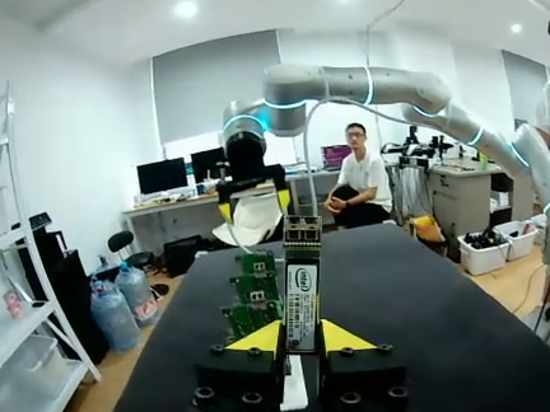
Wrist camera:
Say how far the surface at [330, 70] is from the module seen at [301, 288]. I need it in m. Round it.
0.6
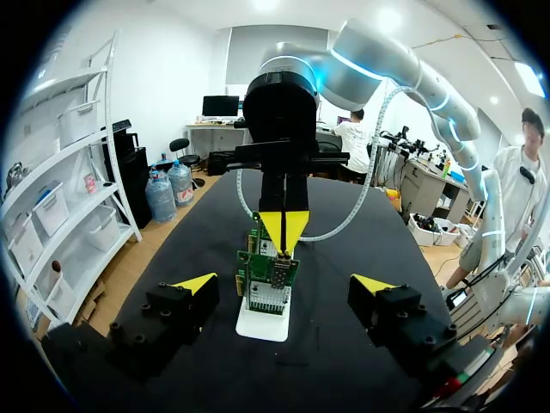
Say how far the boards seen at [268, 277] is from the surface at [149, 170]. I need it in m. Round it.
1.9
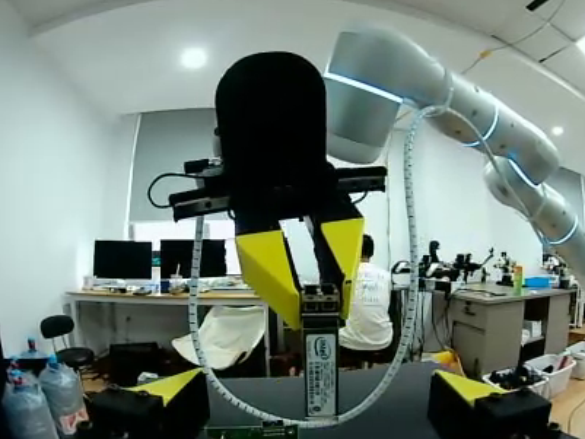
Say how far the surface at [553, 280] is from the surface at [70, 231]. I need it in m. Round it.
4.2
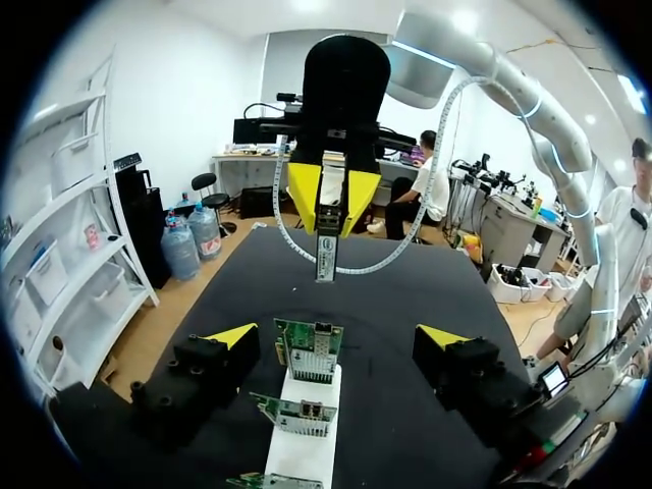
Say how far the module seen at [326, 250] is from the surface at [245, 260]. I need it in m. Round it.
0.4
